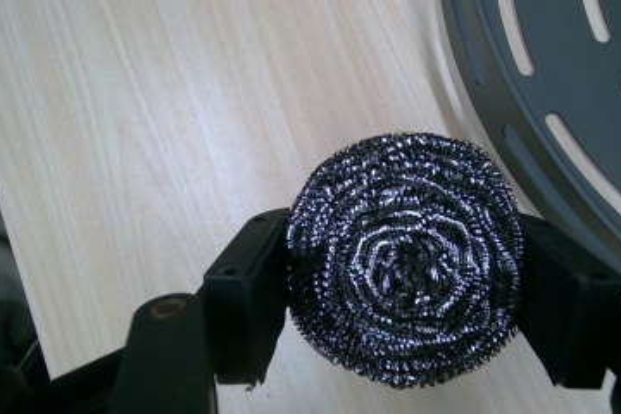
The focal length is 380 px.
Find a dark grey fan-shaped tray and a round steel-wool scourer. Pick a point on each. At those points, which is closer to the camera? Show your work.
Dark grey fan-shaped tray: pixel (601, 116), depth ≈ 17.4 cm
Round steel-wool scourer: pixel (406, 283), depth ≈ 6.7 cm
Comparison: 6.7 < 17.4
Closer to the camera: round steel-wool scourer
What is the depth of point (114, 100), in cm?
18.6
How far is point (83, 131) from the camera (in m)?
0.184
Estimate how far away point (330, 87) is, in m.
0.182
